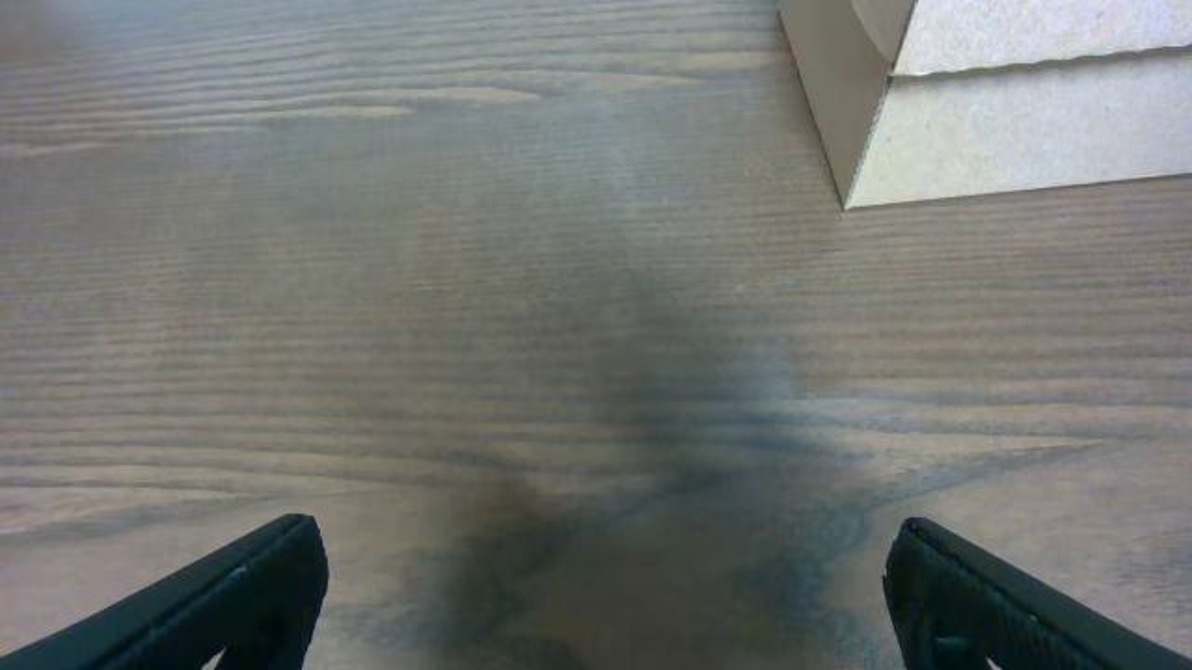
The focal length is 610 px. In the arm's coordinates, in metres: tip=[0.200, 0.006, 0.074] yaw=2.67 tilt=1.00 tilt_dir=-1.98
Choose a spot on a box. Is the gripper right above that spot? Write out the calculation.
Box: pixel (982, 95)
Going straight down, the gripper lands at: (625, 612)
Error right in the image ≈ 0.117 m
Error up in the image ≈ 0.142 m
Image right, in the arm's axes = (cos(yaw), sin(yaw)) = (cos(2.67), sin(2.67)) = (-0.891, 0.454)
Image up, in the arm's axes = (-sin(yaw), cos(yaw)) = (-0.454, -0.891)
Move = error right · image right + error up · image up = 0.117 · (-0.891, 0.454) + 0.142 · (-0.454, -0.891) = (-0.169, -0.073) m
New position = tip + move = (0.200, 0.006) + (-0.169, -0.073) = (0.031, -0.067) m
Length of the move = √((-0.169)² + (-0.073)²) = 0.184 m
Lined up (within 0.02 m)? 0.184 ≥ 0.02, so no
